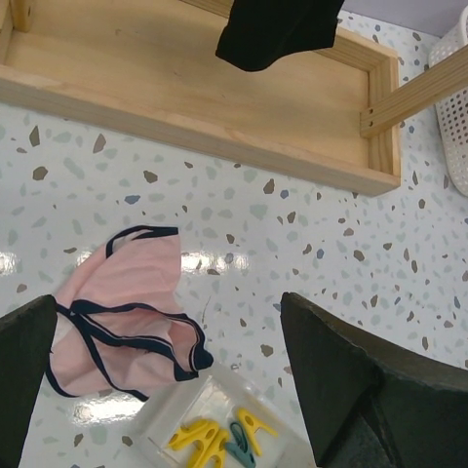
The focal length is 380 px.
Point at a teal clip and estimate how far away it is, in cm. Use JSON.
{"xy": [239, 450], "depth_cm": 43.5}
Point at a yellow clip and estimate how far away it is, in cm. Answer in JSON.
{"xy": [250, 423], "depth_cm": 45.3}
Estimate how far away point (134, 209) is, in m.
0.467
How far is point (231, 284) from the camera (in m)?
0.492
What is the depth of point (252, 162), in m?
0.526
